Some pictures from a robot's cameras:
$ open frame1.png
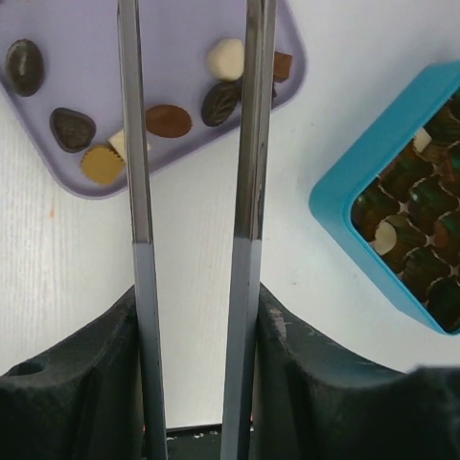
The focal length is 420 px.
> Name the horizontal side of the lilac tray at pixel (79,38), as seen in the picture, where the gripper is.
Right.
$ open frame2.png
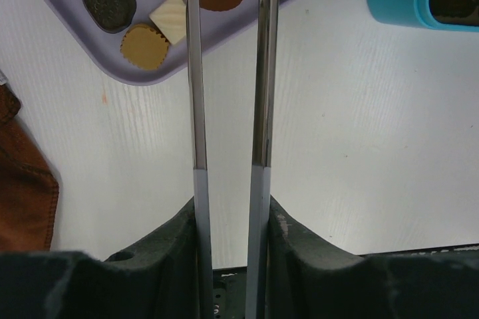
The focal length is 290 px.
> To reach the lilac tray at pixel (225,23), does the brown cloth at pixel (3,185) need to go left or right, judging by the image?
Right.
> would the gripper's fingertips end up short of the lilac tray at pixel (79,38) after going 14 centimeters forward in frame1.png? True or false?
True.
